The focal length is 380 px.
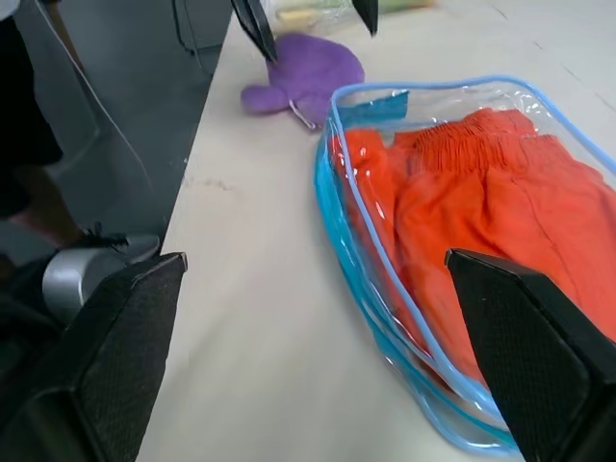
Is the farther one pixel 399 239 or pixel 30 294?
pixel 30 294

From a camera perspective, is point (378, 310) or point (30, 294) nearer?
point (378, 310)

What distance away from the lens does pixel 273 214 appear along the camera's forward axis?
25.8 centimetres

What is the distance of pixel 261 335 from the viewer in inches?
7.78

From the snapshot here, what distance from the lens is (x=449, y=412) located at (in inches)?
6.58

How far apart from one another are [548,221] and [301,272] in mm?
142

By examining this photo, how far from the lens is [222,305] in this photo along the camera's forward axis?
21.1 centimetres

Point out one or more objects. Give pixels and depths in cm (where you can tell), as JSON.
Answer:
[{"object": "pouch", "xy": [352, 202]}, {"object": "cloth", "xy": [500, 212], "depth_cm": 21.2}]

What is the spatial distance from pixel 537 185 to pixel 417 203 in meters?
0.076

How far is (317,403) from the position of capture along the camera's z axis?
6.81 inches

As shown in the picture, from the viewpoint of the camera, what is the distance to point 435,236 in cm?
20.5

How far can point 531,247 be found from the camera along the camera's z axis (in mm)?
199

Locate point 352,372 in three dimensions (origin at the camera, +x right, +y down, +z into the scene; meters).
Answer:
(0.024, 0.069, 0.182)

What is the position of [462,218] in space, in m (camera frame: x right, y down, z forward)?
(0.089, -0.006, 0.210)

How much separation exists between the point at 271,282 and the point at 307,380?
6.0 cm

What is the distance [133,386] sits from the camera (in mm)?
69

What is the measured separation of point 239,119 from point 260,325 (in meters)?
0.203

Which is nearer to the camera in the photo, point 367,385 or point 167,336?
point 167,336
